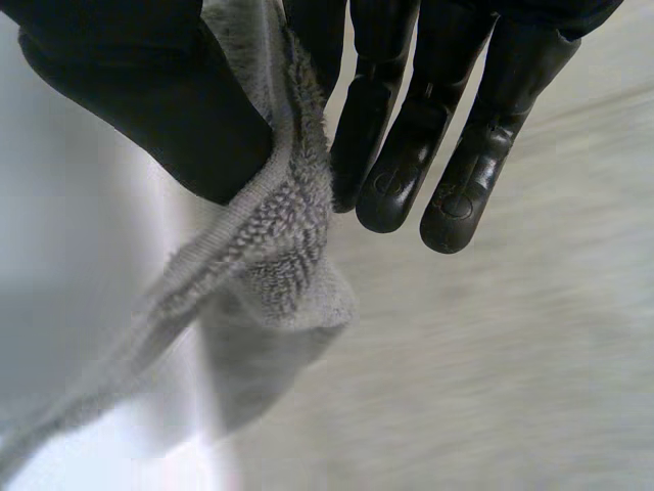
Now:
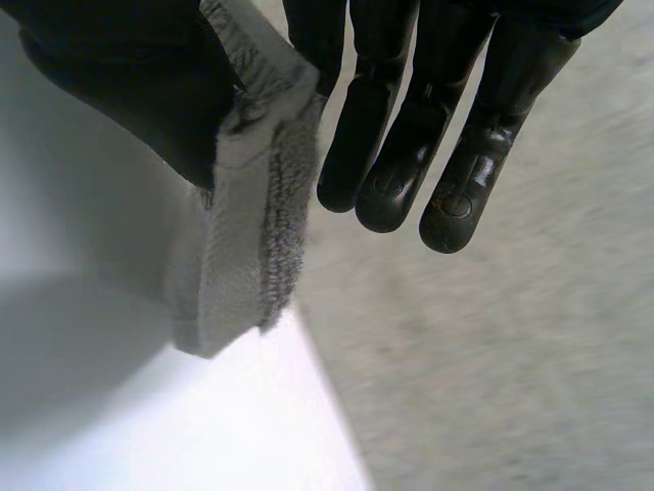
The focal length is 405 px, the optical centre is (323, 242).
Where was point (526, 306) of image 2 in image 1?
[461, 468]
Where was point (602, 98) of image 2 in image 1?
[555, 270]
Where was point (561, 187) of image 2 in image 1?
[508, 350]
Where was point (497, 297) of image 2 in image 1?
[432, 452]
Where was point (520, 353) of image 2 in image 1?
out of view
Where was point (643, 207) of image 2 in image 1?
[584, 385]
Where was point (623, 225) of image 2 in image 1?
[565, 401]
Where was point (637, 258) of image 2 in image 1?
[575, 438]
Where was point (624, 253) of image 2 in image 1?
[563, 430]
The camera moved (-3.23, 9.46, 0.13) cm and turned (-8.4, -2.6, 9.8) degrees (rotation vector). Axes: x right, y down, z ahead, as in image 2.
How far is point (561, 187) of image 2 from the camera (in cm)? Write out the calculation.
Same point in image 1: (508, 350)
Lens distortion: small
Without the rotation = (508, 350) rotated by (8.4, 2.6, -9.8) degrees = (537, 256)
Shift in y = 256 - 187 = 69 px
Pixels from centre = 256 - 242 = 14 px
Depth = (focal length · move down - pixels from centre · move ahead) / shift = (405 · 9.46 - 14 · 0.13) / 69 = (3831.3 - 1.82) / 69 = 3829.48 / 69 = 55.5 cm
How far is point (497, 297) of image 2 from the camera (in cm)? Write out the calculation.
Same point in image 1: (432, 452)
Lens distortion: small
Without the rotation = (432, 452) rotated by (8.4, 2.6, -9.8) degrees = (473, 363)
Shift in y = 363 - 297 = 66 px
Pixels from centre = 363 - 242 = 121 px
Depth = (focal length · move down - pixels from centre · move ahead) / shift = (405 · 9.46 - 121 · 0.13) / 66 = (3831.3 - 15.73) / 66 = 3815.57 / 66 = 57.8 cm
